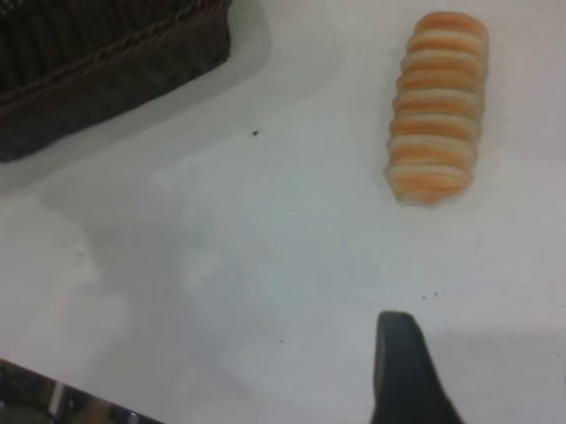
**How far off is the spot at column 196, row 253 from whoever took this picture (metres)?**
0.447 metres.

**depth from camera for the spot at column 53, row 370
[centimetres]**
About 45.2 centimetres from the camera.

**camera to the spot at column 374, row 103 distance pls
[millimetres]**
Somewhere near 442 millimetres.

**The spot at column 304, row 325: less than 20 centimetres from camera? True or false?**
False

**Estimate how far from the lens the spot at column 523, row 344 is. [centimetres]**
That's 37.5 centimetres.

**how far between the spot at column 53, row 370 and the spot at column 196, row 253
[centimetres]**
About 15.5 centimetres apart.

